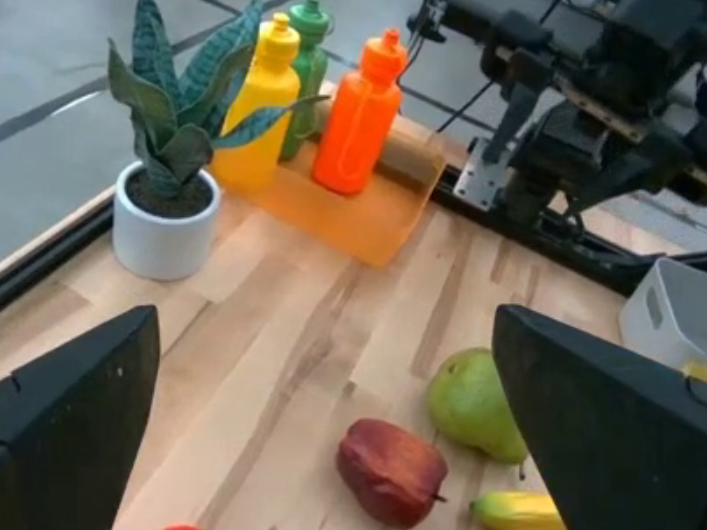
Sorting objects by depth in ascending order, with depth measured from the camera, which comes last, the bottle @ (x=369, y=95) or the red fruit @ (x=392, y=467)?
[1] the red fruit
[2] the bottle
Answer: 2
Zoomed in at the bottom of this image and scrolling up, which of the red fruit @ (x=392, y=467) or the bottle @ (x=369, y=95) comes into view first?
[1] the red fruit
[2] the bottle
Answer: 1
Stretching a string straight from the camera to each, which of the red fruit @ (x=392, y=467) or the cap @ (x=385, y=53) needs less string?
[1] the red fruit
[2] the cap
Answer: 1
